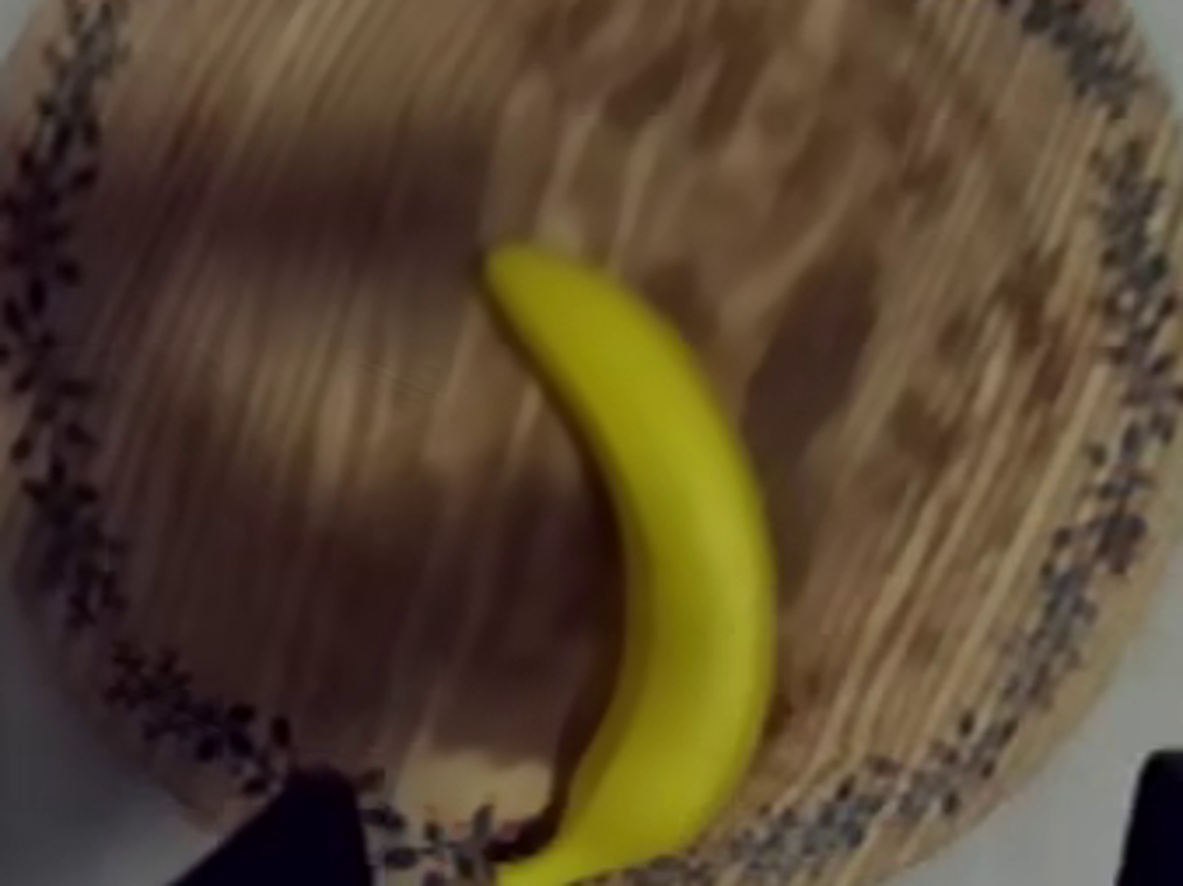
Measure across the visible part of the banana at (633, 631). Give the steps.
Physical size: about 14.3 cm
Edge pixels: (629, 290), (636, 861)
Apparent size = sqrt((636 - 629)^2 + (861 - 290)^2) = 571 px
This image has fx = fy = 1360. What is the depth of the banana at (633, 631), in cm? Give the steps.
Distance from the camera = focal length * physical size / apparent size = 1360 * 14.3 / 571 = 34.1 cm
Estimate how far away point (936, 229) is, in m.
0.35
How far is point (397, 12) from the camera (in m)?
0.35
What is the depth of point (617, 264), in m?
0.35
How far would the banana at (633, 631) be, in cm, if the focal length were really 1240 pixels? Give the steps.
Distance from the camera = focal length * physical size / apparent size = 1240 * 14.3 / 571 = 31.1 cm
